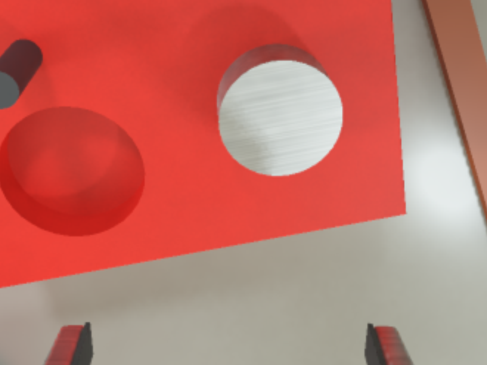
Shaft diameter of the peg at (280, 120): 33 mm
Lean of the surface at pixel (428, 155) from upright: 90°
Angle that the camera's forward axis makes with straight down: 28°
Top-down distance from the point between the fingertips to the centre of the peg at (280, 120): 42 mm
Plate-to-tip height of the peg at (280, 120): 15 mm
